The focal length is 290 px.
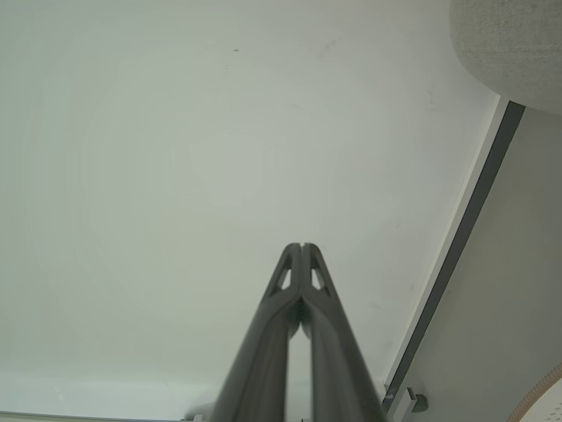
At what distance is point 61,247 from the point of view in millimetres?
715

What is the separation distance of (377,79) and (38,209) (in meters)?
0.771

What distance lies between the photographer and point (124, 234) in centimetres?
70.3

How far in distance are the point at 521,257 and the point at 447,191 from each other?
0.206 metres

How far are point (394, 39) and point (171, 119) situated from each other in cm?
44.1

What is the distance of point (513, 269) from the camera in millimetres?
546

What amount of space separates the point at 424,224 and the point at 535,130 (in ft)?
0.953

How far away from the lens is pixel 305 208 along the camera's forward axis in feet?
2.202

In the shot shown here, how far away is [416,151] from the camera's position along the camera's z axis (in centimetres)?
60.7

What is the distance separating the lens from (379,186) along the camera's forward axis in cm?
64.3

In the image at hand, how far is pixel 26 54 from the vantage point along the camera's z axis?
535 millimetres

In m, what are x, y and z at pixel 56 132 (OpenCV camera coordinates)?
(-0.437, -0.151, 0.596)

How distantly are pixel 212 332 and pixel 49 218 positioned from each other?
0.503 metres

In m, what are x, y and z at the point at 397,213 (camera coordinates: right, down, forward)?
(0.280, 0.006, 0.674)

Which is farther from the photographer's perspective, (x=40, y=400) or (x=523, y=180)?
(x=40, y=400)

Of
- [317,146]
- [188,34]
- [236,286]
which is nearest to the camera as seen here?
[188,34]

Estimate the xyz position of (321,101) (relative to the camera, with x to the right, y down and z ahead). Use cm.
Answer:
(7.8, -21.1, 56.8)

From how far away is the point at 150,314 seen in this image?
82.1 centimetres

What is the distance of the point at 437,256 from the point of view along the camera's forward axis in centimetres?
72.8

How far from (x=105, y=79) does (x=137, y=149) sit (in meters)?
0.130

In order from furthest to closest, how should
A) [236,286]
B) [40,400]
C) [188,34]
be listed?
[40,400], [236,286], [188,34]

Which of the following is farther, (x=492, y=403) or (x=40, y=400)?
(x=40, y=400)

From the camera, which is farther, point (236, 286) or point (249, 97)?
point (236, 286)
